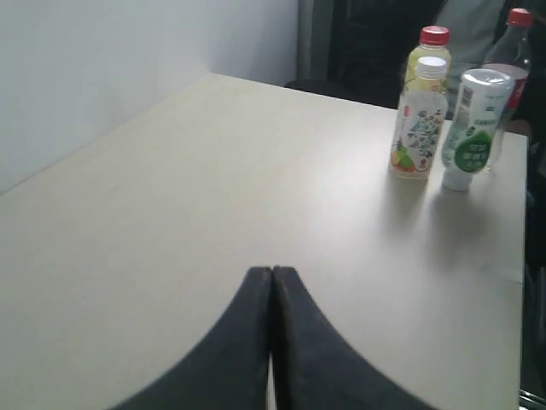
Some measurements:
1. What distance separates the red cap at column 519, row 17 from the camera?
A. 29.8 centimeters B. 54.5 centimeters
B.
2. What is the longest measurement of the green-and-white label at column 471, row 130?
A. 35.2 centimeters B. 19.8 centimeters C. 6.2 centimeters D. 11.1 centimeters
D.
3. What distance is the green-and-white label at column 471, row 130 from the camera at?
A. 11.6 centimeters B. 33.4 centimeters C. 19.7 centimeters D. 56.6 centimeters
D.
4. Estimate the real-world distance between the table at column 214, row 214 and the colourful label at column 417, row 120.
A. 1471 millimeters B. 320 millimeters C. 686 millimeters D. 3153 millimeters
B.
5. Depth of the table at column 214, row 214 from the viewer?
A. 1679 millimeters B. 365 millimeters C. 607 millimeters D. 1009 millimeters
C.
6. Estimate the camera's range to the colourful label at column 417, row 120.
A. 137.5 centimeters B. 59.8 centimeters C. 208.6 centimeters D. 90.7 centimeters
B.
